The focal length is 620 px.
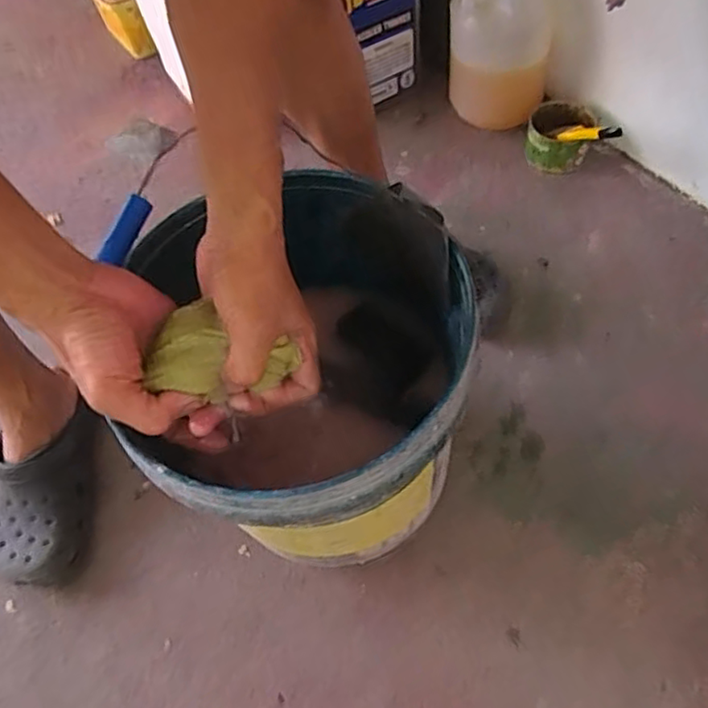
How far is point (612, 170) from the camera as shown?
1.005 metres

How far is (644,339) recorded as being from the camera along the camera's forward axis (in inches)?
31.78

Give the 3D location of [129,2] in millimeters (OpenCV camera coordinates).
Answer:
(-425, -669, 1195)

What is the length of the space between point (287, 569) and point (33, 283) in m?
0.442

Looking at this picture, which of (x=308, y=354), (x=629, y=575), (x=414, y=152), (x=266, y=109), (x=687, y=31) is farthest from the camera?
(x=414, y=152)

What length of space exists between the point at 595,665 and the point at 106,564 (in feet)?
1.780

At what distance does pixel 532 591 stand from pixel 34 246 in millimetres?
570

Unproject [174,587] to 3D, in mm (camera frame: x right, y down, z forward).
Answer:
(-197, 259, 710)

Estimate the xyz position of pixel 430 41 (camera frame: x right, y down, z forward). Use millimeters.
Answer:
(135, -545, 1067)

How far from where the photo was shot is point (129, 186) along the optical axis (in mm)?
1107

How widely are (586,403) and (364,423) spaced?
1.090 feet

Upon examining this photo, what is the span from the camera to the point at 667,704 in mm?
601

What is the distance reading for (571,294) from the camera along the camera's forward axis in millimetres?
860

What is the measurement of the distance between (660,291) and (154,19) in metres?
0.964

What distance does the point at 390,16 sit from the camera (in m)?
1.012

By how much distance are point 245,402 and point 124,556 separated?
390mm

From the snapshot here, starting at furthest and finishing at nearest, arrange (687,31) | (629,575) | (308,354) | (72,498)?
(687,31) > (72,498) > (629,575) > (308,354)

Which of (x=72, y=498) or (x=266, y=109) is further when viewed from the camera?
(x=72, y=498)

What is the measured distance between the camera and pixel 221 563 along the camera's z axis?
0.719 m

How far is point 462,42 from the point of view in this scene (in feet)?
3.086

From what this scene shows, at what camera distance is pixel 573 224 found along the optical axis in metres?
0.942

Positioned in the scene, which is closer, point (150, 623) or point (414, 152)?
point (150, 623)

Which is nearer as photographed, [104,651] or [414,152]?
[104,651]
